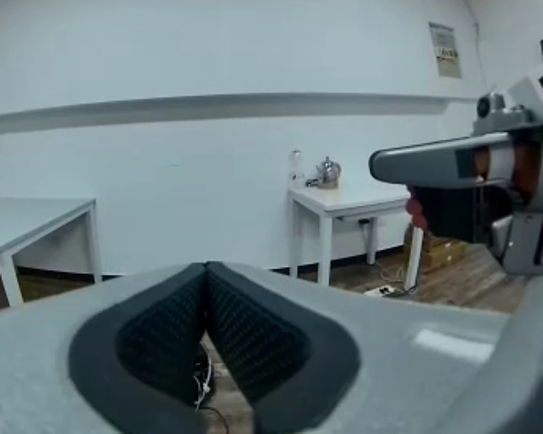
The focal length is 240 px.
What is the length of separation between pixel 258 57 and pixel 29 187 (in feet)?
7.146

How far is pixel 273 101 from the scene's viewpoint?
1.690 metres

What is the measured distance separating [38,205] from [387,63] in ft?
9.907

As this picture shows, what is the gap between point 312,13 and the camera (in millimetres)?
1440

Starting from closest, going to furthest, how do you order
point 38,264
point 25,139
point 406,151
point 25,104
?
point 406,151 < point 25,104 < point 25,139 < point 38,264

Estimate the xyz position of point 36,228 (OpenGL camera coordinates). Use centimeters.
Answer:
(-115.5, -14.5, -86.2)

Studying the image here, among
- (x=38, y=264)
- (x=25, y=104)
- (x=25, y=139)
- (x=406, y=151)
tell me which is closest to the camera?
(x=406, y=151)

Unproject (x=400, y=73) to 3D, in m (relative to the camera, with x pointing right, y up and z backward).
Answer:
(1.202, 1.153, -1.800)

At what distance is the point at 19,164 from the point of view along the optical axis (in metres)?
1.241

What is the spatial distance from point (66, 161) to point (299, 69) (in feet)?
6.439

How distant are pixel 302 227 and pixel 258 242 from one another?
381 mm

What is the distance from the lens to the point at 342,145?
1.950 m

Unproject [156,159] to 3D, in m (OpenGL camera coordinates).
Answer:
(-0.839, 0.401, -1.572)

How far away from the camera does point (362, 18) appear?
1566 millimetres

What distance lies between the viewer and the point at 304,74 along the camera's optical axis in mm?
1565

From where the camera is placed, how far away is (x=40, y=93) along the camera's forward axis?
1.029 meters

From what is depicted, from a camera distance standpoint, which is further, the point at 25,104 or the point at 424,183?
the point at 25,104

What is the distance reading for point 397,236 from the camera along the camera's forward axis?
238.0 cm

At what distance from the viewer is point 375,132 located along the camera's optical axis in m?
2.017

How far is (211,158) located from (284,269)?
3.684 feet

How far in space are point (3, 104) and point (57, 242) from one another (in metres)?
1.267

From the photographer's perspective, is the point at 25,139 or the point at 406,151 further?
the point at 25,139
